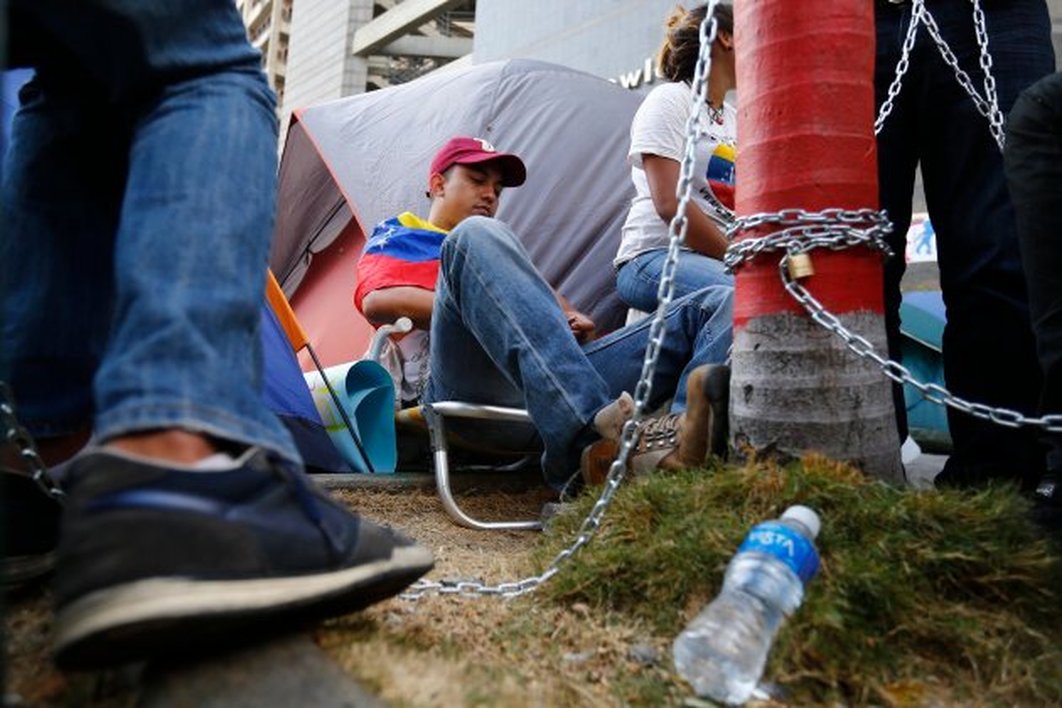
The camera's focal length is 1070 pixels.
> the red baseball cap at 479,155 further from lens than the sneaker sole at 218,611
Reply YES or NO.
YES
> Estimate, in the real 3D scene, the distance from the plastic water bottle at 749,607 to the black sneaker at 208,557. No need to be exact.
20 inches
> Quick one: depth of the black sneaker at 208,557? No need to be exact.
32 inches
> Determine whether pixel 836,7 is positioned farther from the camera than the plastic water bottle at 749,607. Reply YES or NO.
YES
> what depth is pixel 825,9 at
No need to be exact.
48 inches
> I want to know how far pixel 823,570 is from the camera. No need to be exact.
41 inches
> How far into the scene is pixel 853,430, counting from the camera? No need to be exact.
47 inches
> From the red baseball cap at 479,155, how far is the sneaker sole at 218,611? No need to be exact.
62 inches
